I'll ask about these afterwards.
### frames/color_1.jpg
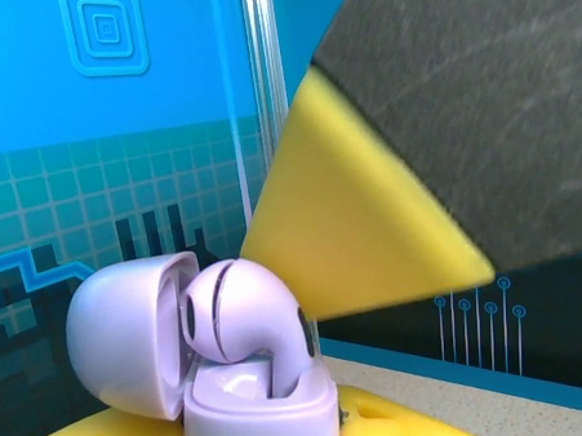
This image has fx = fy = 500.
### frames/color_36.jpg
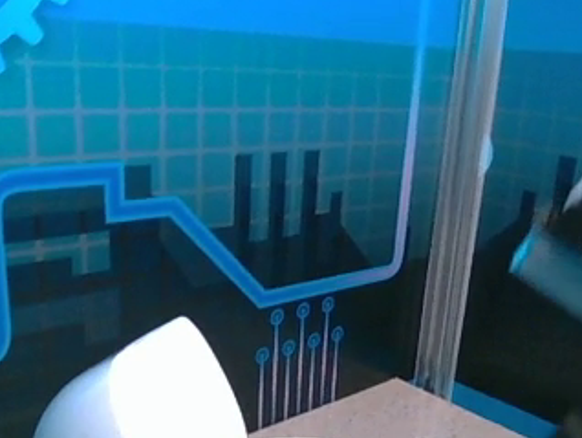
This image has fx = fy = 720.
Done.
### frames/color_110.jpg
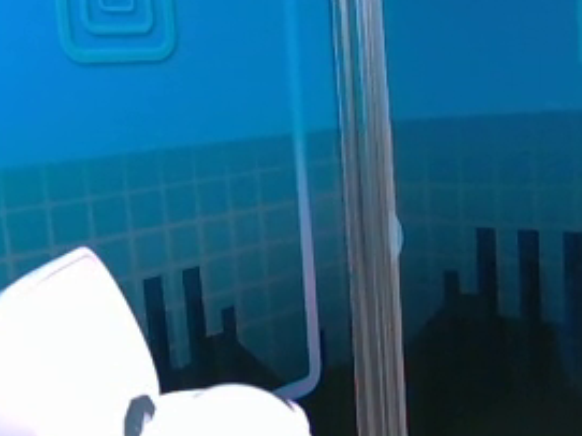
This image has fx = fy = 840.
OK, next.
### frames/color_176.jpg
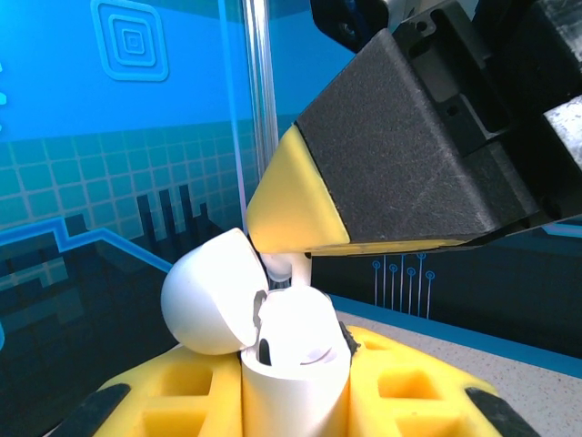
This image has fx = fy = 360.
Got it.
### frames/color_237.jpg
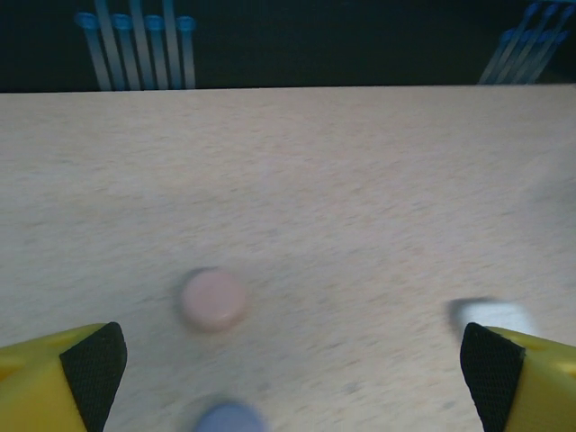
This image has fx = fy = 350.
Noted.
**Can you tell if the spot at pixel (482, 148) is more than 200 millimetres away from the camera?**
Yes

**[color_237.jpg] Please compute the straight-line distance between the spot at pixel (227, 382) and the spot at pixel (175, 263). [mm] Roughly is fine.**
111

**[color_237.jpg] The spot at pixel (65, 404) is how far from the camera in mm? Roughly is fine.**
71

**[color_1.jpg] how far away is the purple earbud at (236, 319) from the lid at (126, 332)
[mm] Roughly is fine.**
14

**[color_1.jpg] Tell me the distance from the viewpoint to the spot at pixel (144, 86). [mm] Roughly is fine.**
669

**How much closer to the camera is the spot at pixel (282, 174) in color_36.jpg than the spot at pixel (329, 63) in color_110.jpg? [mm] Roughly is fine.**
151

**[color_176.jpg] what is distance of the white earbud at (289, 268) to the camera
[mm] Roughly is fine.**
109

